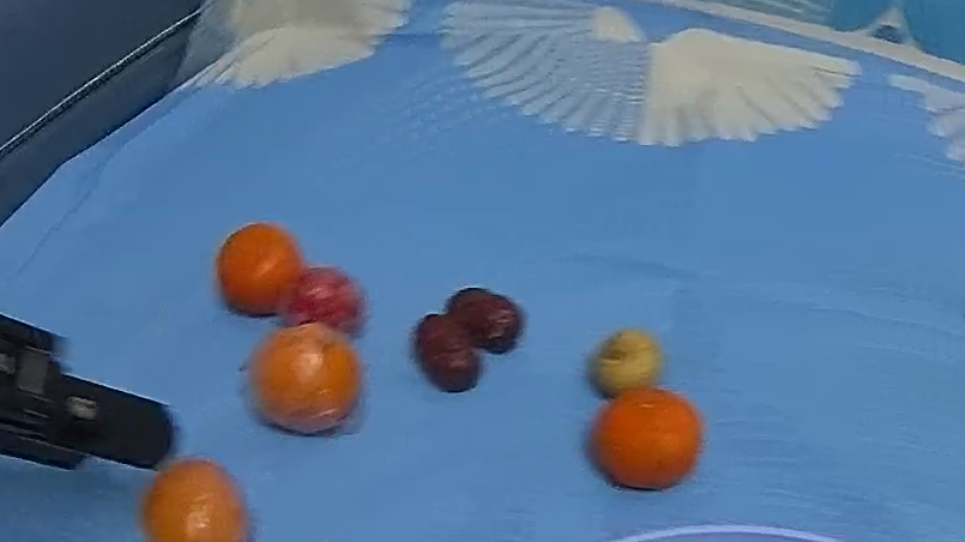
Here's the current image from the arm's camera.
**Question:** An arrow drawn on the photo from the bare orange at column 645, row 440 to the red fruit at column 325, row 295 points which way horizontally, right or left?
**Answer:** Left

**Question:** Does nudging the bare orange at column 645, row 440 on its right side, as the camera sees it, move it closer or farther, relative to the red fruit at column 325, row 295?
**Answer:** Closer

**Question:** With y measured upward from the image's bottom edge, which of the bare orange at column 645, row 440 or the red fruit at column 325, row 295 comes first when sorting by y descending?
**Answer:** The red fruit

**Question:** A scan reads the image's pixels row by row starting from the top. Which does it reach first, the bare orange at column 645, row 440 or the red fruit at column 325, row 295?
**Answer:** The red fruit

